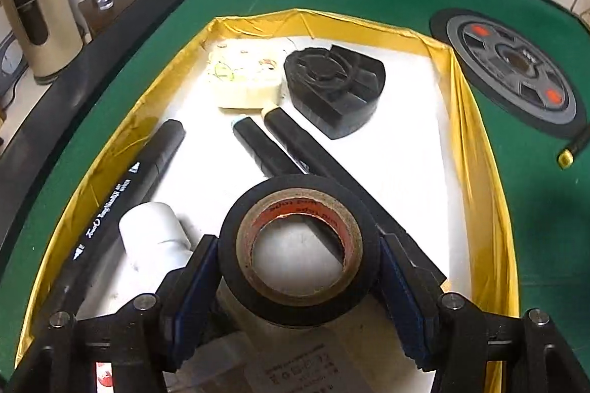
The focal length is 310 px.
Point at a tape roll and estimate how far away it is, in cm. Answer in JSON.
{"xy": [317, 197], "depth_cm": 11.8}
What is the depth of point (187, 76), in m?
0.187
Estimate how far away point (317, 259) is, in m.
0.136
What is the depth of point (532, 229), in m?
0.156
